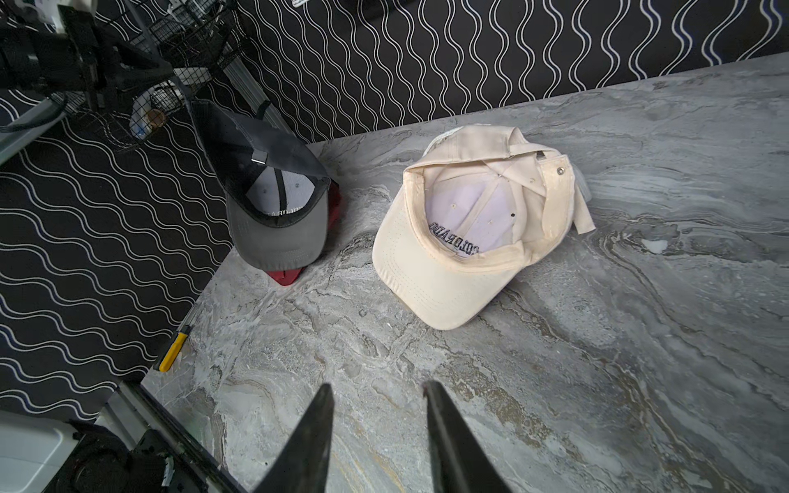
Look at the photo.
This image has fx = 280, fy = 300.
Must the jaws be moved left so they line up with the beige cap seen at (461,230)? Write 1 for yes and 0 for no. 0
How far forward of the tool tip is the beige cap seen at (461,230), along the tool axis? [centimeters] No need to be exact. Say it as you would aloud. Twenty-eight centimetres.
